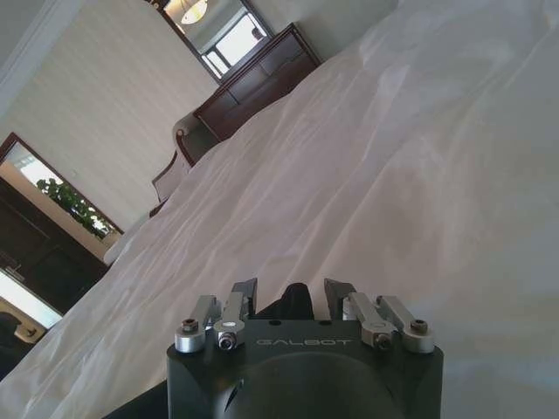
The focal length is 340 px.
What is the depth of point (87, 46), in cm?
339.9
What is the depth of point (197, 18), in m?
3.139
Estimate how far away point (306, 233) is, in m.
0.349
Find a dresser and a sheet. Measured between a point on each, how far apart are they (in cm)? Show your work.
Dresser: at (284, 60), depth ≈ 280.0 cm
Sheet: at (400, 176), depth ≈ 30.8 cm
Offset across the image ≈ 121.9 cm
Depth offset = 280.0 - 30.8 = 249.2 cm
Distance = √(offset across the image² + depth offset²) = √(121.9² + 249.2²) = 277.4 cm
